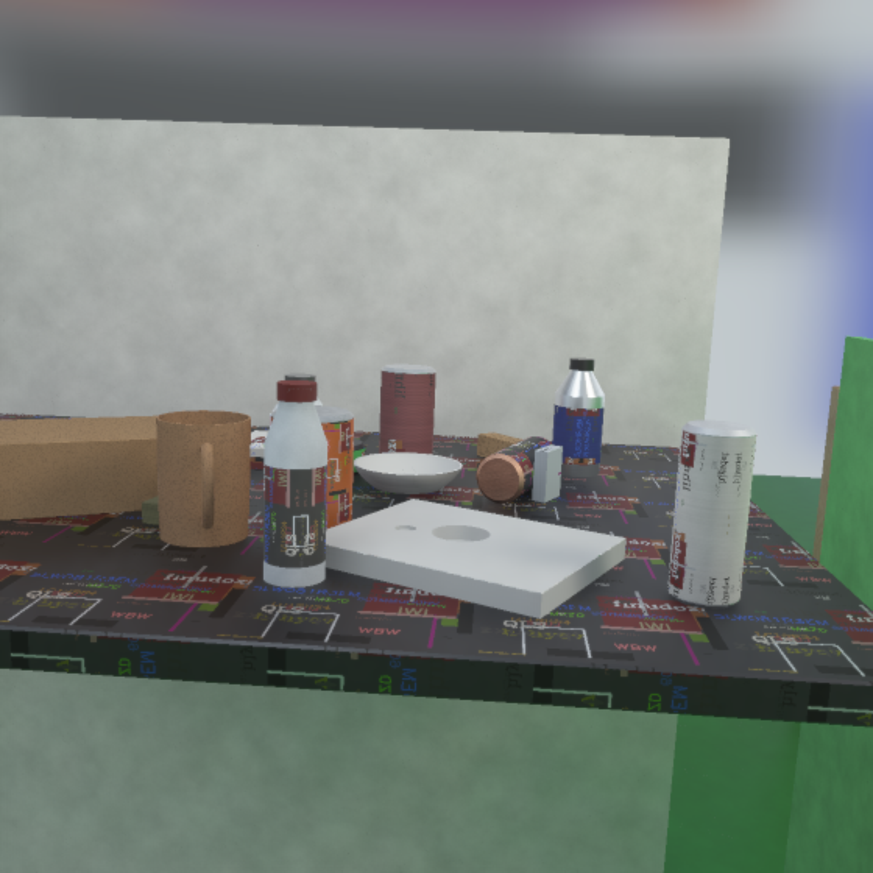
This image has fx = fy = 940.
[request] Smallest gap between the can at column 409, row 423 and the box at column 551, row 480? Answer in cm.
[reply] 17.0 cm
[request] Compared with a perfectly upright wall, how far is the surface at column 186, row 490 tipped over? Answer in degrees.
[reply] 1°
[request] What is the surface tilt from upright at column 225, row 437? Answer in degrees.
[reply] 0°
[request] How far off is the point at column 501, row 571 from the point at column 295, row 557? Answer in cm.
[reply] 15.4 cm
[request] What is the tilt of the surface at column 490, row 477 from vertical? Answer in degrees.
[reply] 0°
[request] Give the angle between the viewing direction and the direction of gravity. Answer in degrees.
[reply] 80°
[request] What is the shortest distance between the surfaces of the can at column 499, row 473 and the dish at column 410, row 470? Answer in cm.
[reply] 2.9 cm
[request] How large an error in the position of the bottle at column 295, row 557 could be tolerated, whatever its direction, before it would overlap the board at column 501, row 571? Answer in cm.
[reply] 1.0 cm
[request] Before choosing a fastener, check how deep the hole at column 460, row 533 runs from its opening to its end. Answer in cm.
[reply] 1.3 cm
